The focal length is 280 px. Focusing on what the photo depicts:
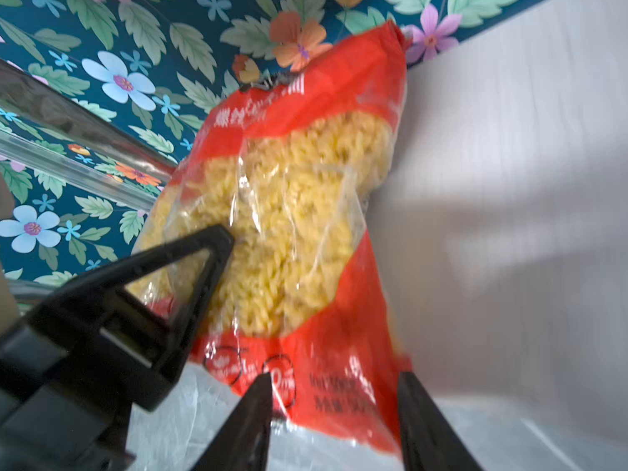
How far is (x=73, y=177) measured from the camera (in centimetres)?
64.6

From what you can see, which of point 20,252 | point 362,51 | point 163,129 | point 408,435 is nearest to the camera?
point 408,435

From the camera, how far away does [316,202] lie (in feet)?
0.467

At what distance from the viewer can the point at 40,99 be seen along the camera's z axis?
0.275m

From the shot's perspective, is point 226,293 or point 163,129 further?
point 163,129

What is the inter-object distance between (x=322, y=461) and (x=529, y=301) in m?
0.186

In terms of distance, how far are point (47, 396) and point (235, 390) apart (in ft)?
0.245

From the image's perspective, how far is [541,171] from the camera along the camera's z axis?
0.163 m

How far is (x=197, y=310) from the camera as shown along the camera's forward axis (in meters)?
0.155

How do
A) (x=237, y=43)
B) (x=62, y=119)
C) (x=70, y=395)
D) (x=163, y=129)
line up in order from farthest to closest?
(x=163, y=129), (x=237, y=43), (x=62, y=119), (x=70, y=395)

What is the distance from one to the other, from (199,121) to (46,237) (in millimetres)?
446

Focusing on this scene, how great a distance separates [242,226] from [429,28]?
0.267 m

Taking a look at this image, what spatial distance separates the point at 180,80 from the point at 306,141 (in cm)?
32.8

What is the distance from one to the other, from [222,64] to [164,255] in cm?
29.7

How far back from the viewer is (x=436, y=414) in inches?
2.60

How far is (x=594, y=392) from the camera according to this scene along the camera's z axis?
134 millimetres

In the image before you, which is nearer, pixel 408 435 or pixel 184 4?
pixel 408 435

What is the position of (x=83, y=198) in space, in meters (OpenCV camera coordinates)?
(-0.524, -0.080, 0.673)

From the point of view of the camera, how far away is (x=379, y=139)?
0.146 m

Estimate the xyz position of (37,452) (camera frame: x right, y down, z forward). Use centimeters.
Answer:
(-9.2, 6.7, 10.2)

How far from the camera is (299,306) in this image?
0.133m

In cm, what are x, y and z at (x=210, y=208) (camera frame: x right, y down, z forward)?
(-6.2, -1.6, 17.4)

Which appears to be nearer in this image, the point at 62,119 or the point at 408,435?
the point at 408,435
